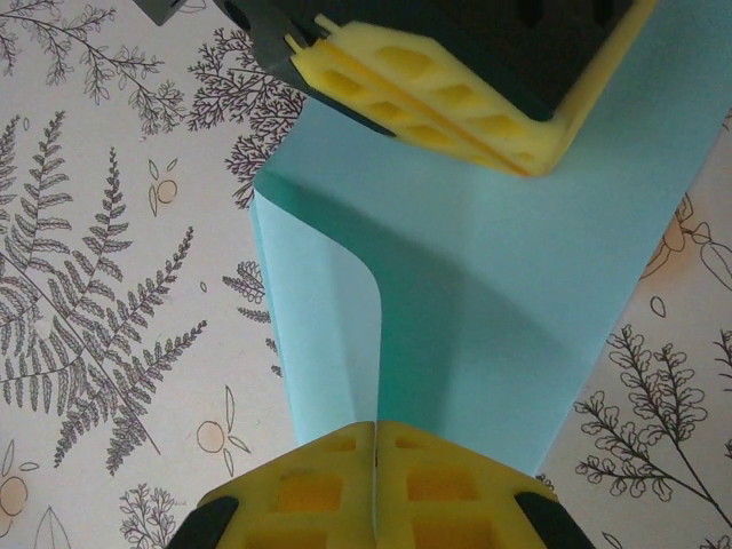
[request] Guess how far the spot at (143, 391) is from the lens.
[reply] 12.6 centimeters.
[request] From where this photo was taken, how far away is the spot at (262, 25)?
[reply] 7.8 centimeters.
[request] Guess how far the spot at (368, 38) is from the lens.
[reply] 6.5 centimeters.
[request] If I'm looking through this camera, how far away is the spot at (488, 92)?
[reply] 6.8 centimeters.
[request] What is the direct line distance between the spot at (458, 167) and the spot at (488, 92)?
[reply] 4.5 centimeters.
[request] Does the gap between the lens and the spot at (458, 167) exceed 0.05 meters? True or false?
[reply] True.
